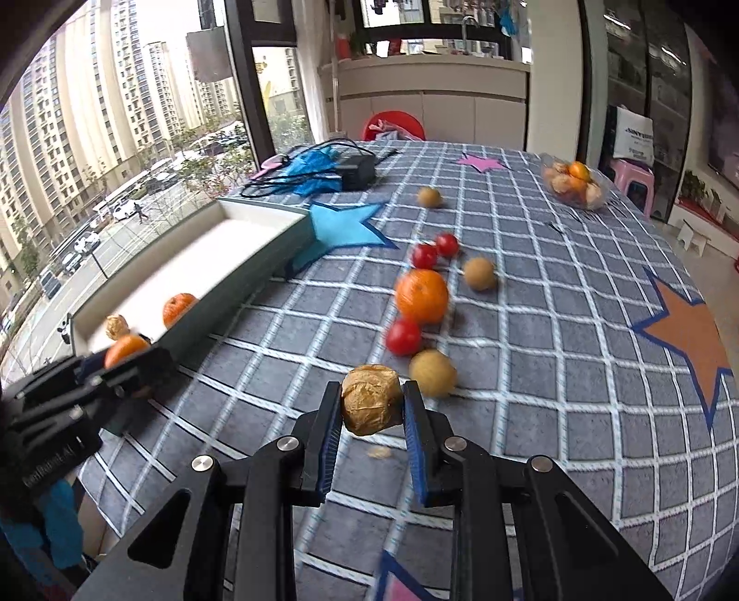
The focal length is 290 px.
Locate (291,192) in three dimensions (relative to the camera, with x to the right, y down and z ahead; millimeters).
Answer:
(-129, -195, 408)

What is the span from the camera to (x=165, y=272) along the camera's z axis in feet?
0.959

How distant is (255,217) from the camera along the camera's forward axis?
330mm

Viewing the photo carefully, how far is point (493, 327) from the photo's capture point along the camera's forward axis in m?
0.189

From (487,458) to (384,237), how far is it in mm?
244

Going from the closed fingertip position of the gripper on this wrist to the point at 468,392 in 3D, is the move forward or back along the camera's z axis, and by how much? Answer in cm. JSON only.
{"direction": "forward", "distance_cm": 2.9}

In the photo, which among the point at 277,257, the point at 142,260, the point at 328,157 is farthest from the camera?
the point at 328,157

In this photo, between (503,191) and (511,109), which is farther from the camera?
(511,109)

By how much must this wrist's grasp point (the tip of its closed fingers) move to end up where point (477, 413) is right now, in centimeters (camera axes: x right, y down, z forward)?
(5.8, 1.9, 1.9)

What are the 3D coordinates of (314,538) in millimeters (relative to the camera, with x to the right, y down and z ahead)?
(-29, 111, 109)

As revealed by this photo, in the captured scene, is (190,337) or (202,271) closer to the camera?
(190,337)

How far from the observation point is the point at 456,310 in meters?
0.203

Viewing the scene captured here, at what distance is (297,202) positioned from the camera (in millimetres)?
379

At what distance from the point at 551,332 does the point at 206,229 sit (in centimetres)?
43.7

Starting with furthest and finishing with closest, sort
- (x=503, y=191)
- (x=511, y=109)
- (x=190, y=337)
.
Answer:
(x=511, y=109) > (x=503, y=191) > (x=190, y=337)

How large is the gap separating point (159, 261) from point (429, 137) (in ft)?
4.883

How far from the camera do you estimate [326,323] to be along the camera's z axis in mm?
208

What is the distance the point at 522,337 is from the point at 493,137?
1.528 m

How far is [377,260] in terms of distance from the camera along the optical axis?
0.256 meters

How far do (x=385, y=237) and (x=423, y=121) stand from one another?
1407mm

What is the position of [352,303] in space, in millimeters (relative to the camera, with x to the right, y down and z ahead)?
(-16, -10, 221)

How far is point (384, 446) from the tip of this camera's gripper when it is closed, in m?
0.036

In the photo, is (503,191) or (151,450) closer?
(151,450)

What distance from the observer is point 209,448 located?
146mm

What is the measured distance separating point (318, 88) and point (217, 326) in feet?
5.357

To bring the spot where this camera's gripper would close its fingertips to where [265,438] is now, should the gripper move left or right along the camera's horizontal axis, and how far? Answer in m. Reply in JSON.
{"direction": "left", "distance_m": 0.065}

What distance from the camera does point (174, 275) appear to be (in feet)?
0.925
